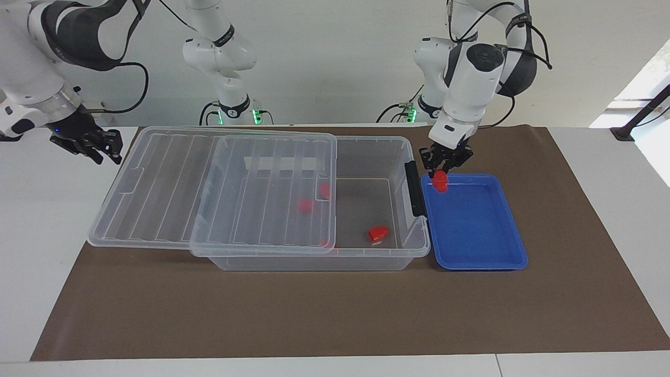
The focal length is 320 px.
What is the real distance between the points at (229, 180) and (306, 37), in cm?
104.6
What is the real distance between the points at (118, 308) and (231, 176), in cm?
44.9
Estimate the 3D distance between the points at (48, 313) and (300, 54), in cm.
144.1
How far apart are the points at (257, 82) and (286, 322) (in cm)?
139.2
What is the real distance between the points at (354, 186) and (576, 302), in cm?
70.4
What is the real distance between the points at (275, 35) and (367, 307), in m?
1.35
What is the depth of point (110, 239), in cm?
75.4
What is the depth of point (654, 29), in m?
1.64
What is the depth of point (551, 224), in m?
1.01
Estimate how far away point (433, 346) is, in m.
0.80
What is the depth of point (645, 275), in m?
0.93
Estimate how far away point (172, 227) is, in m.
0.78
